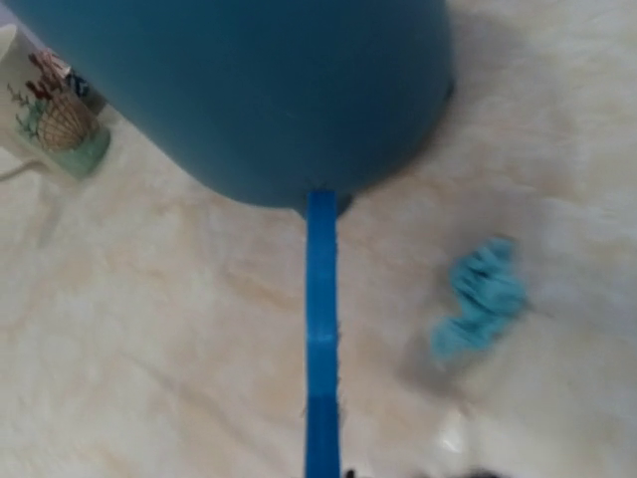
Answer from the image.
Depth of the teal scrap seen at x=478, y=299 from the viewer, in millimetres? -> 249 millimetres
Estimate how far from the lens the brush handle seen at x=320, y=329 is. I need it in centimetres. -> 12.3 centimetres
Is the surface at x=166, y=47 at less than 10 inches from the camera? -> Yes
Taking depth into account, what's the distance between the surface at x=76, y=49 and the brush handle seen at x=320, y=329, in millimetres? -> 169 millimetres
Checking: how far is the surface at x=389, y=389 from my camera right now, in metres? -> 0.257 metres
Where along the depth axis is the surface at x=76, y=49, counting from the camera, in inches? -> 8.0 inches
